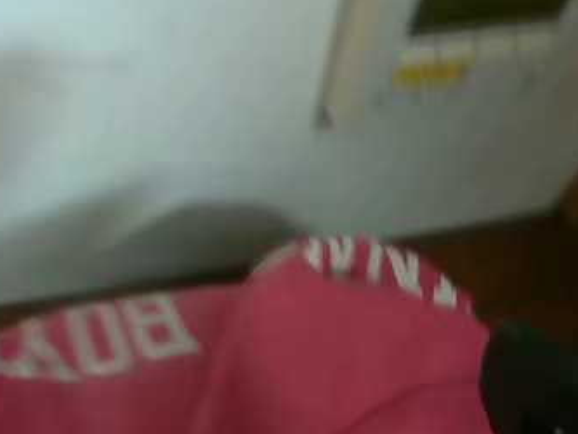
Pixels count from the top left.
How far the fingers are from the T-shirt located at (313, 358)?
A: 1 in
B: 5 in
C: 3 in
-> B
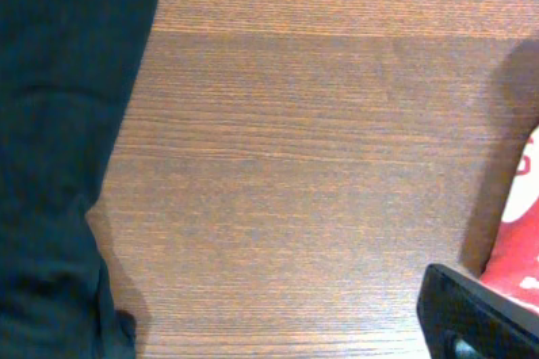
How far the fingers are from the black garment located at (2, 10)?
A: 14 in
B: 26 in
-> A
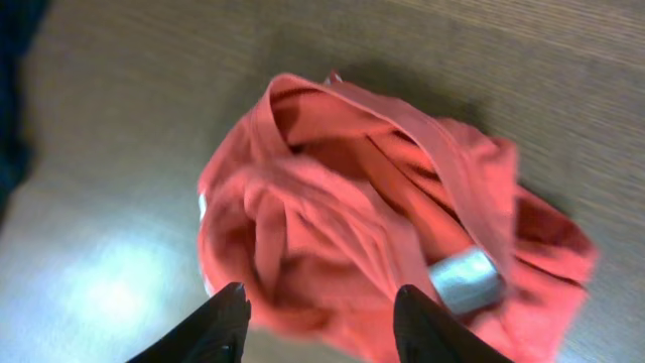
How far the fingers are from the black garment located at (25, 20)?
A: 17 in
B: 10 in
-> A
